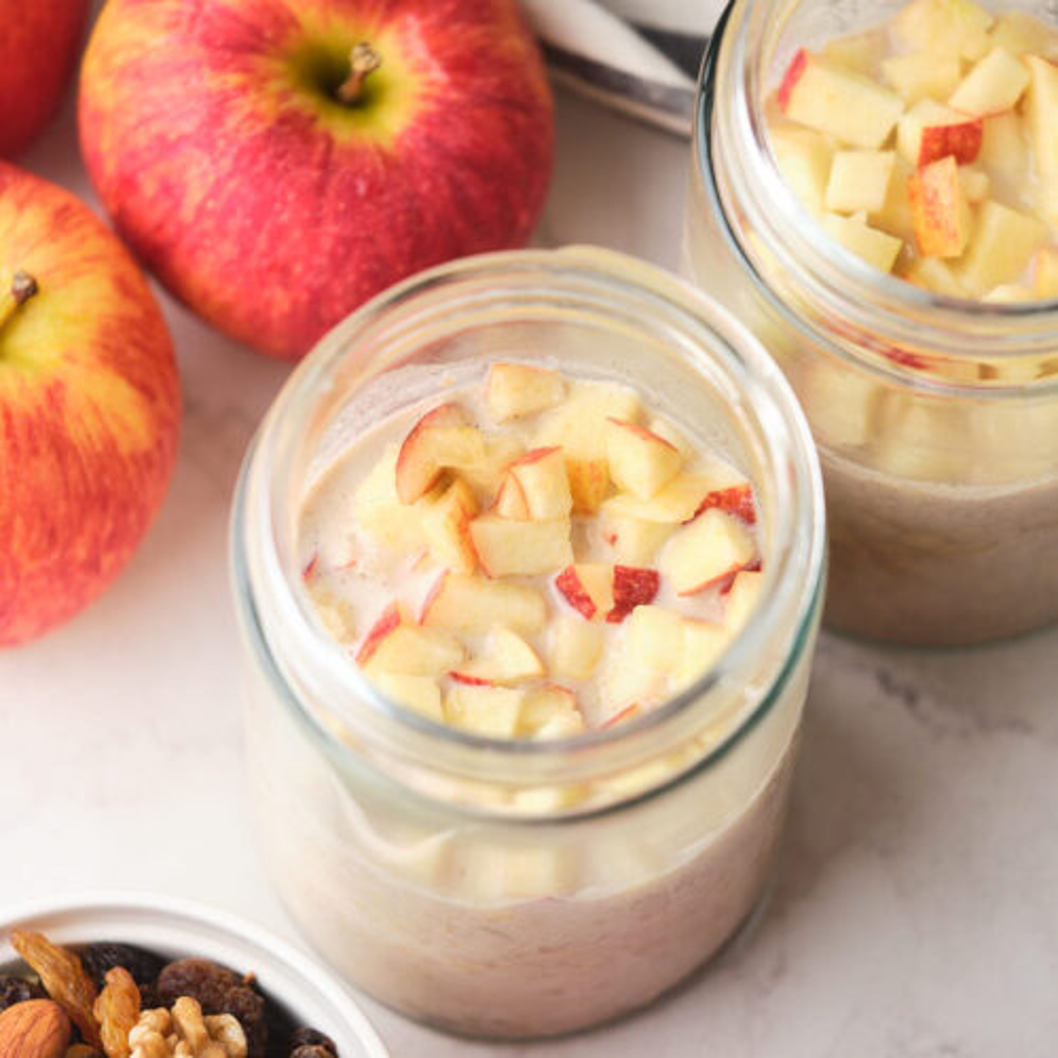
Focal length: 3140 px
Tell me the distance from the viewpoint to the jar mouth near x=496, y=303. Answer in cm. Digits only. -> 49.9
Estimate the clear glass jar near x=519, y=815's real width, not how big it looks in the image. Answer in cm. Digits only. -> 8.5
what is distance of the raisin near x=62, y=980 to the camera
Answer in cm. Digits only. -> 49.7
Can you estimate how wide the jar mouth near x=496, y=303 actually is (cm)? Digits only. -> 8.9
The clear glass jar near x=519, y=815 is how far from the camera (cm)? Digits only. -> 45.6
